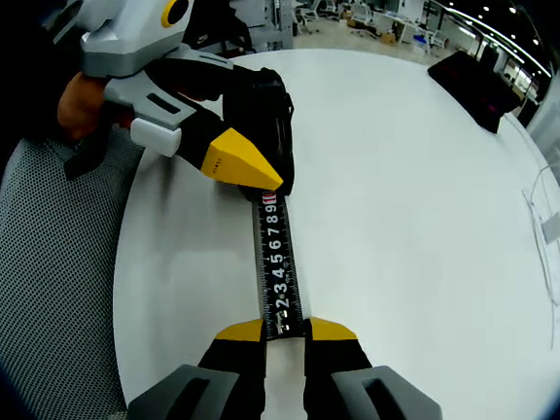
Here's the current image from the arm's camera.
* **the black tape measure case at (262,106) observed depth:** 5 inches
* **pixel (128,264)/pixel (270,344) closer to camera:** pixel (270,344)
* **more distant of pixel (446,178) / pixel (215,270):** pixel (446,178)
* **pixel (343,247) z distance from camera:** 6 inches
